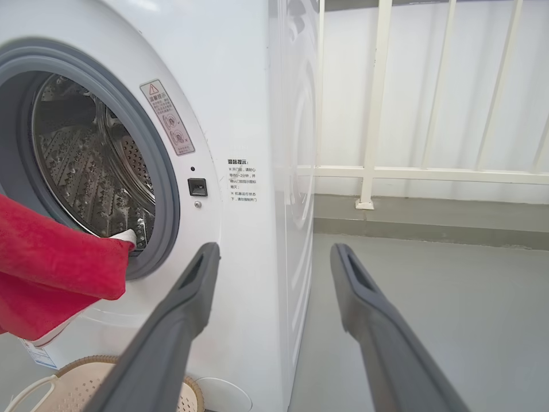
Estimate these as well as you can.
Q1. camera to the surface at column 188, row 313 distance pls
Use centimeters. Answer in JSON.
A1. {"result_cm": 7.3}

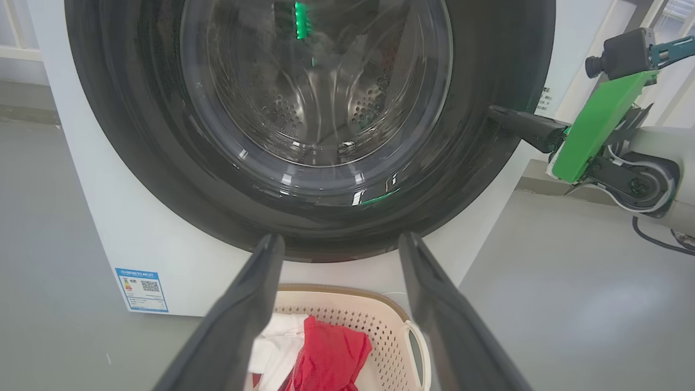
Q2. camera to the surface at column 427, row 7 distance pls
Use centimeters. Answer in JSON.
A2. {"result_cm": 33.1}

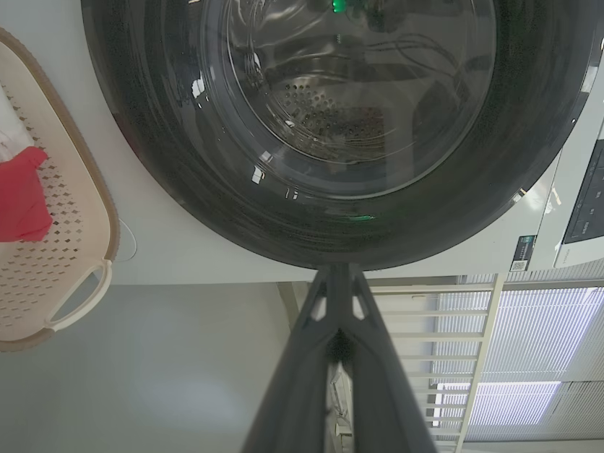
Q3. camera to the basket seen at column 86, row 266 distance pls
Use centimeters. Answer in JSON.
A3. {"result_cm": 50.5}

